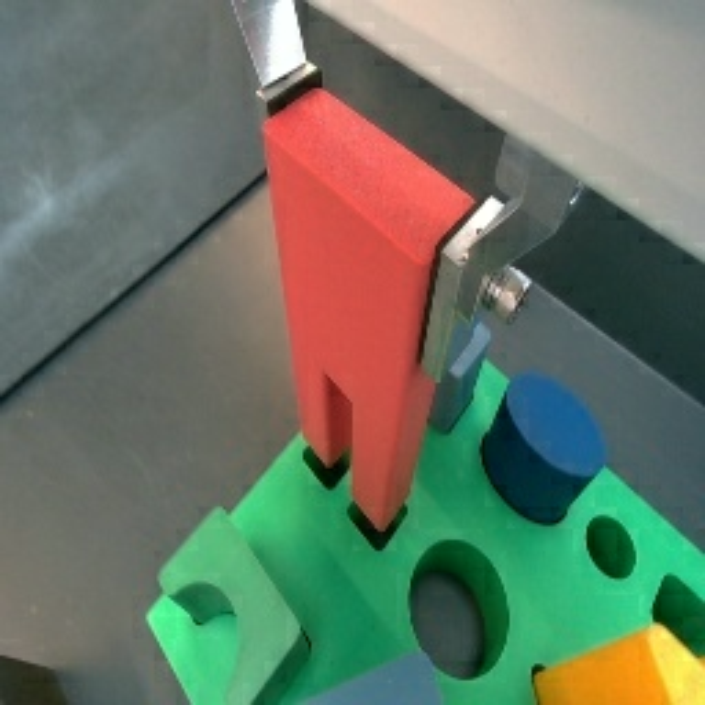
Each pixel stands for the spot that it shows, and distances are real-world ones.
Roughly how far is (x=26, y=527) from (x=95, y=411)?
0.07m

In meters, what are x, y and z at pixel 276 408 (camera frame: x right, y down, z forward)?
(-0.053, 0.033, 0.338)

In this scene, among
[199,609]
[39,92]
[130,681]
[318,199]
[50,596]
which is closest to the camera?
[318,199]

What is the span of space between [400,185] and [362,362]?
0.05 metres

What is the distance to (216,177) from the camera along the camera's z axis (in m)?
0.43

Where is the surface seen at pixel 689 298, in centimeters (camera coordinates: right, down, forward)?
(24.9, -2.9, 30.6)

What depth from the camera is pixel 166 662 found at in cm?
26.3

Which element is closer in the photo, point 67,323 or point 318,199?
point 318,199

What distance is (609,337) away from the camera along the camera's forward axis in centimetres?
35.9

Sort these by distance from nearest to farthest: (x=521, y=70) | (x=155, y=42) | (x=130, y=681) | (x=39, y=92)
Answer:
1. (x=521, y=70)
2. (x=130, y=681)
3. (x=39, y=92)
4. (x=155, y=42)

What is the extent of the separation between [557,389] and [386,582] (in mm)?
120

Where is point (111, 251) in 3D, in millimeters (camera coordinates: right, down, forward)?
(-209, -68, 383)

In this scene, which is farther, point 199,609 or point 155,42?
point 155,42

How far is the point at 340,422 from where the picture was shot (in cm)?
22.1

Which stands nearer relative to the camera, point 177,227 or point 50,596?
point 50,596

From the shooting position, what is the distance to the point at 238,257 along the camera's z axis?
1.338 feet

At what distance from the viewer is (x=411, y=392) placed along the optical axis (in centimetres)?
14.3

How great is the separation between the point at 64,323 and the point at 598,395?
0.44 metres

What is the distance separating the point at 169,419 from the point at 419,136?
11.65 inches

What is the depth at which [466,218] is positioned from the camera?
109 millimetres

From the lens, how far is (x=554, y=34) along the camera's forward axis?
63mm

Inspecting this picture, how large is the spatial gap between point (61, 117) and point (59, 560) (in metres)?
0.27

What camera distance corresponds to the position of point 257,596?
0.603 ft
